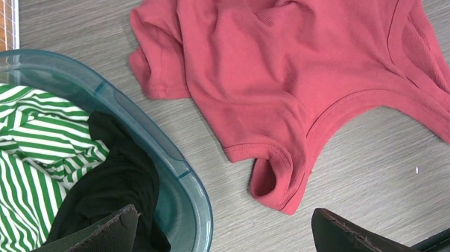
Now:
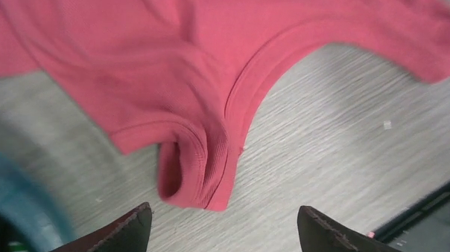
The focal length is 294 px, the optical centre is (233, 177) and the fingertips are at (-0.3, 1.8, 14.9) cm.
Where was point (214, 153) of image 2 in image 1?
[296, 170]
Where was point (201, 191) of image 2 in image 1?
[284, 196]
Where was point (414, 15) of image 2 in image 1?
[445, 94]
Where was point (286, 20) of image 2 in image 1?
[353, 87]
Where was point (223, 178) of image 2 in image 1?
[299, 190]
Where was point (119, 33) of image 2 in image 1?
[247, 82]
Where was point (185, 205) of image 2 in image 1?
[269, 205]
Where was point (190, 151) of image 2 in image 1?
[281, 166]
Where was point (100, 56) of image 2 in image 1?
[234, 95]
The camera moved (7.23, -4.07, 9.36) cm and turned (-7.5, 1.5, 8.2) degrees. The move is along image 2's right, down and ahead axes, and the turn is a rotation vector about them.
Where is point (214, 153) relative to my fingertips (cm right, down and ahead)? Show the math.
Same point in image 1: (296, 170)
Lens distortion: small
Corrected for the turn = (296, 170) rotated by (7.5, -1.5, -8.2) degrees = (284, 123)
Disparity in x = 284 - 214 = 70 px
Pixels from centre = 284 - 233 = 51 px
Depth = (focal length * move right - pixels from centre * move ahead) / disparity = (294 * 7.23 - 51 * 9.36) / 70 = (2125.62 - 477.36) / 70 = 1648.26 / 70 = 23.5 cm
Right of the camera = (x - centre x) * depth / focal length = (214 - 233) * 23.5 / 294 = -1.5 cm
Down from the camera = (y - centre y) * depth / focal length = (153 - 177) * 23.5 / 294 = -1.9 cm
From the fingertips = (right, down, depth) - fingertips = (-1.5, -1.9, 23.5) - (-0.3, 1.8, 14.9) = (-1.2, -3.7, 8.6) cm
Would the fingertips close on that exact spot? no
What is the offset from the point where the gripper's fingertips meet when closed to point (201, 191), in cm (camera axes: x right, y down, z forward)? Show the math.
Same point in image 1: (284, 196)
Lens distortion: small
Corrected for the turn = (284, 196) rotated by (7.5, -1.5, -8.2) degrees = (276, 151)
Disparity in x = 276 - 201 = 75 px
Pixels from centre = 276 - 233 = 43 px
Depth = (focal length * move right - pixels from centre * move ahead) / disparity = (294 * 7.23 - 43 * 9.36) / 75 = (2125.62 - 402.48) / 75 = 1723.14 / 75 = 23.0 cm
Right of the camera = (x - centre x) * depth / focal length = (201 - 233) * 23.0 / 294 = -2.5 cm
Down from the camera = (y - centre y) * depth / focal length = (191 - 177) * 23.0 / 294 = 1.1 cm
From the fingertips = (right, down, depth) - fingertips = (-2.5, 1.1, 23.0) - (-0.3, 1.8, 14.9) = (-2.2, -0.7, 8.1) cm
Would the fingertips close on that exact spot? no
